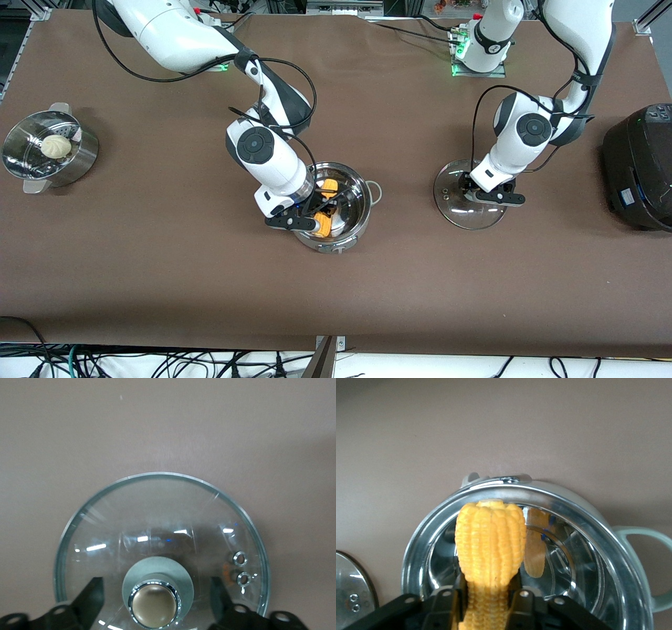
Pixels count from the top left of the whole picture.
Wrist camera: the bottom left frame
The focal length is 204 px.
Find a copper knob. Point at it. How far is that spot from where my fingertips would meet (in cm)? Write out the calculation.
Where the fingertips would meet: pixel (156, 583), depth ≈ 16.4 cm
Copper knob: pixel (155, 605), depth ≈ 16.8 cm
Forward = object depth - fingertip depth = 16.8 - 16.4 = 0.4 cm
Right of the fingertips ≈ -0.2 cm
Down from the fingertips ≈ 2.0 cm
Straight-line distance = sqrt(forward^2 + right^2 + down^2) = sqrt(0.4^2 + (-0.2)^2 + 2.0^2) = 2.0 cm
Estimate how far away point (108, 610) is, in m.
0.229
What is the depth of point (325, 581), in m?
0.218
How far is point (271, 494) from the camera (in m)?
0.216
